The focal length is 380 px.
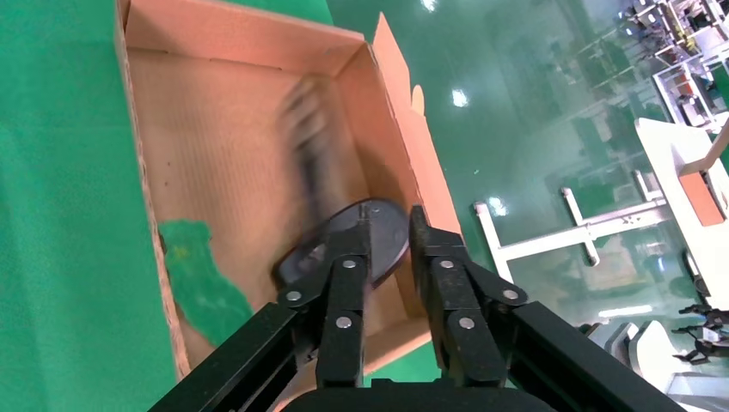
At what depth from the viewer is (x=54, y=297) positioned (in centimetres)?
19.4

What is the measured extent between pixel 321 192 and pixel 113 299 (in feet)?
0.524

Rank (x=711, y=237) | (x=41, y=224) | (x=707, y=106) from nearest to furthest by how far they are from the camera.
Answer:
(x=41, y=224)
(x=711, y=237)
(x=707, y=106)

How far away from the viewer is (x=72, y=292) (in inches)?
7.83

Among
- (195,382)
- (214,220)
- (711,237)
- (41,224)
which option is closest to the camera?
(195,382)

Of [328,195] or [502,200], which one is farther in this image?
[502,200]

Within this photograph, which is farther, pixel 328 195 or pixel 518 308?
pixel 328 195

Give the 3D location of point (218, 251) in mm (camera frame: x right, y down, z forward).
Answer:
(-99, 28, 249)

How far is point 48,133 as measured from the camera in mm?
214

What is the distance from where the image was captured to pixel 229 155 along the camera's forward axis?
0.275m

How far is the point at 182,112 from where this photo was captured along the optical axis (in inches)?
10.40

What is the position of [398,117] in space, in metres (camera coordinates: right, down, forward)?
(0.026, -0.077, 0.308)

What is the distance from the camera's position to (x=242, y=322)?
9.61 inches

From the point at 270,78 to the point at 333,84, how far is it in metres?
0.065

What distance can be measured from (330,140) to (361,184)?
48 millimetres

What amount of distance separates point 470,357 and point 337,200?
248 mm

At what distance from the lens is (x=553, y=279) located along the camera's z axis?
1.778 meters

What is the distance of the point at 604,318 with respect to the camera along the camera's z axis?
191.1 centimetres

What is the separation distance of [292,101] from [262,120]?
0.037 meters

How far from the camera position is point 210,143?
0.882 feet

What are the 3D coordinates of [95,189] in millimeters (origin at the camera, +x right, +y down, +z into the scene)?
(-160, -12, 219)

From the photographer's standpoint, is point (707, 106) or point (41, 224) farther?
point (707, 106)

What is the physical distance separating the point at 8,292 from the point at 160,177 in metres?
0.096
